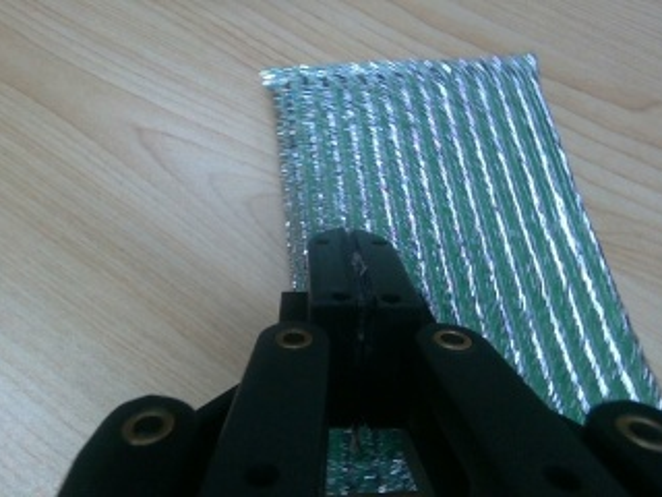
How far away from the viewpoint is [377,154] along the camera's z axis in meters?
0.156

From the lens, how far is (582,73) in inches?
7.34

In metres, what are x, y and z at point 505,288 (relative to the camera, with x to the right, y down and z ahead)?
(0.053, 0.012, 0.140)

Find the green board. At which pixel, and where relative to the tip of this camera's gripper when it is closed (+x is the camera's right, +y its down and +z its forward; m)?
(454, 195), offset (0.039, -0.024, 0.039)

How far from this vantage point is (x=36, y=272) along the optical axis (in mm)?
122

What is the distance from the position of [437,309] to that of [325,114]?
78 millimetres

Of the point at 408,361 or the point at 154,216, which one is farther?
the point at 154,216

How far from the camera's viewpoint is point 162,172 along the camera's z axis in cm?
14.1

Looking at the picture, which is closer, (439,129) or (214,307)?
(214,307)

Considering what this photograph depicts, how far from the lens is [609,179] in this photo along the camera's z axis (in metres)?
0.164

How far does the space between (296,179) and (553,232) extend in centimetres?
8.5

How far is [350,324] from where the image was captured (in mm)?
81

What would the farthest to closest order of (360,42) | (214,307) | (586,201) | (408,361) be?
(360,42) > (586,201) > (214,307) > (408,361)

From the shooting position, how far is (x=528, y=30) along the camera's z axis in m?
0.195

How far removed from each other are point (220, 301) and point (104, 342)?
0.106ft

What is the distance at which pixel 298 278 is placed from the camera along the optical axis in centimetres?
13.1

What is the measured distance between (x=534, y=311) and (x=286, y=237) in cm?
7.7

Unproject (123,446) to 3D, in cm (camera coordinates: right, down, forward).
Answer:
(-2.5, 2.4, 5.2)
